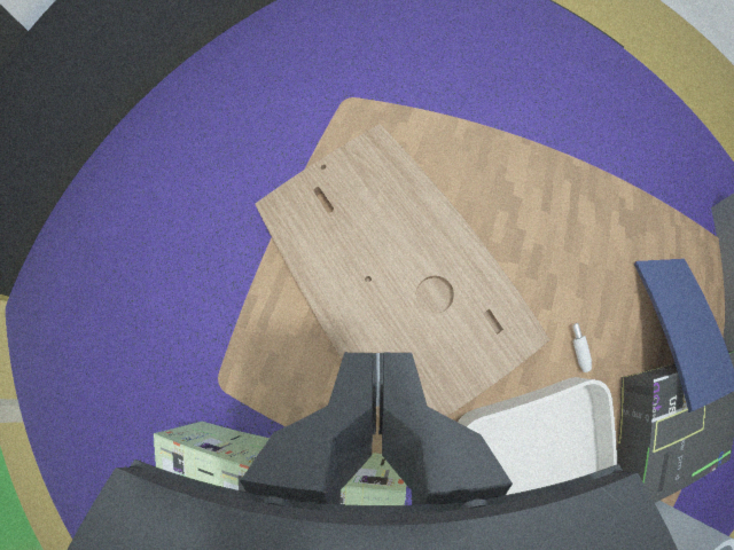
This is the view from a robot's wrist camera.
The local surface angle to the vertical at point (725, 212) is 0°.
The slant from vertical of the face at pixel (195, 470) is 90°.
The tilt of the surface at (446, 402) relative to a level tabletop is 0°.
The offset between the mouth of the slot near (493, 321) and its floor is 6 mm.
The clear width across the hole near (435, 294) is 25 mm.
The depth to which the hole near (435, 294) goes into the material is 7 mm.
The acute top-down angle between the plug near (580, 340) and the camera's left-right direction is 75°.
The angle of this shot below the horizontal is 74°.
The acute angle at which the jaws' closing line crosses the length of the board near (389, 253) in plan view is 57°.
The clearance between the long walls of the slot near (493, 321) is 6 mm.
